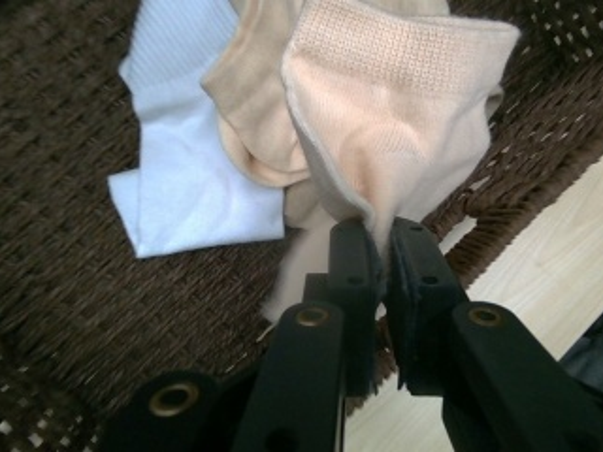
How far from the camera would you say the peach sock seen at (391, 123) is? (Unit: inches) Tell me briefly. I'd estimate 4.1 inches.
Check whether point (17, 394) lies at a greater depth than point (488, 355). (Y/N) Y.
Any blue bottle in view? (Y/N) N.
